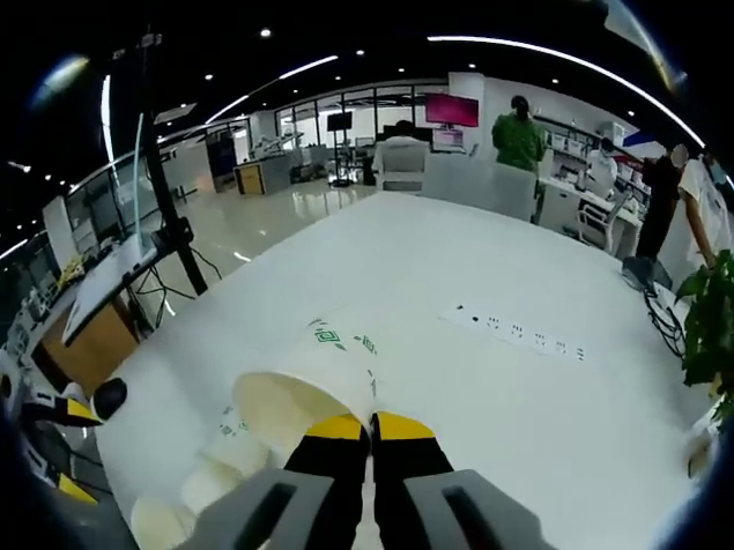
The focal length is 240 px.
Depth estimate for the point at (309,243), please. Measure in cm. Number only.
60.4
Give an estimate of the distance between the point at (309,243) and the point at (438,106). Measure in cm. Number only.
232.8
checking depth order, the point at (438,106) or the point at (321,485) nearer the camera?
point at (321,485)
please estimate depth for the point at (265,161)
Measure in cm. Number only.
369.1
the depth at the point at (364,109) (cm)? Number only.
419.8
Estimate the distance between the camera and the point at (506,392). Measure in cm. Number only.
24.0
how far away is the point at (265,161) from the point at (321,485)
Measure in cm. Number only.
456.9
